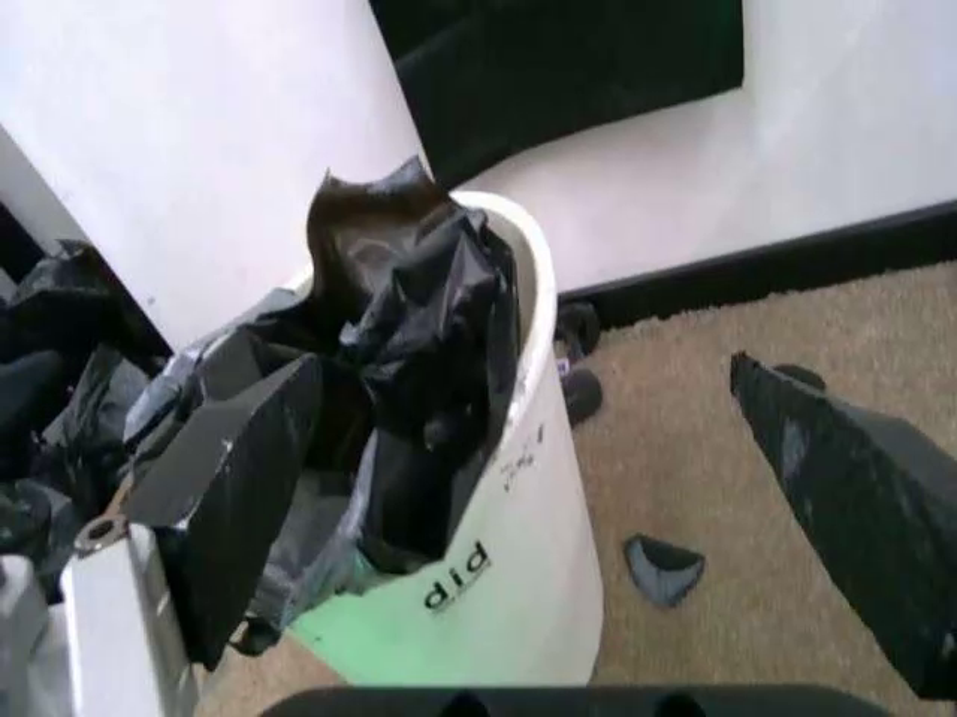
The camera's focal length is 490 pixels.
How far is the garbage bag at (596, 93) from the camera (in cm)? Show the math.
Physical span ≈ 28.8 cm
Edge pixels: (404, 93), (715, 93)
Span in the image = 715 − 404 = 311 px
Depth = focal length × physical span / span in the image = 490 × 28.8 / 311 = 45.4 cm
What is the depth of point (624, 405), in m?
0.55
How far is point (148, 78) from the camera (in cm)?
59.3
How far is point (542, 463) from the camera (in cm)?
26.1
